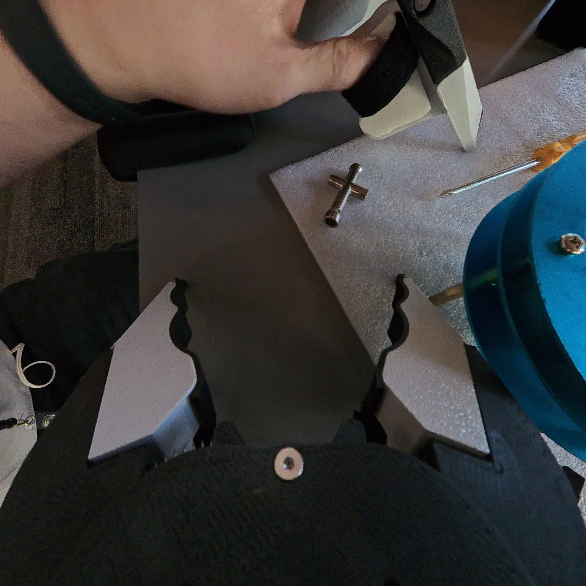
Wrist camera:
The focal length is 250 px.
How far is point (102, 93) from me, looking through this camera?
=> Its depth is about 11.2 cm.
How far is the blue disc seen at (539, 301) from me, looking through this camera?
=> Its depth is about 7.1 cm.
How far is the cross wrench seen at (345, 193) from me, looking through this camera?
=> Its depth is about 15.3 cm.
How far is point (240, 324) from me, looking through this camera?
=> Its depth is about 14.3 cm.
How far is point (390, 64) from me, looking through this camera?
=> Its depth is about 13.0 cm.
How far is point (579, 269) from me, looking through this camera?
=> Its depth is about 7.1 cm.
